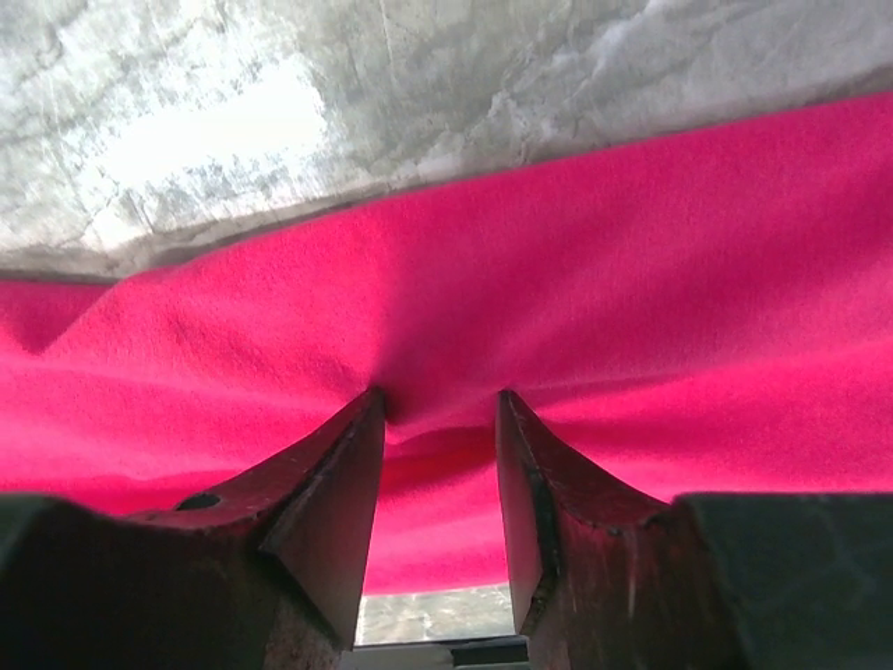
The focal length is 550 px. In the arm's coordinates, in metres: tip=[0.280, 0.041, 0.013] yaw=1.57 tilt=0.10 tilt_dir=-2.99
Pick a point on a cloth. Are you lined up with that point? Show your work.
Cloth: at (628, 279)
Going straight down, the gripper lands at: (438, 399)
Gap right in the picture ≈ 0.044 m
Gap up in the picture ≈ 0.041 m
Picture right, in the arm's axes = (cos(yaw), sin(yaw)) = (cos(1.57), sin(1.57)) = (0.001, 1.000)
Picture up, in the arm's axes = (-sin(yaw), cos(yaw)) = (-1.000, 0.001)
Move = gap right × picture right + gap up × picture up = 0.044 × (0.001, 1.000) + 0.041 × (-1.000, 0.001) = (-0.041, 0.044) m
Goal = tip + move = (0.280, 0.041) + (-0.041, 0.044) = (0.239, 0.085) m
Distance to move = √((-0.041)² + 0.044²) = 0.060 m
Lined up (within 0.02 m)? 0.060 ≥ 0.02, so no
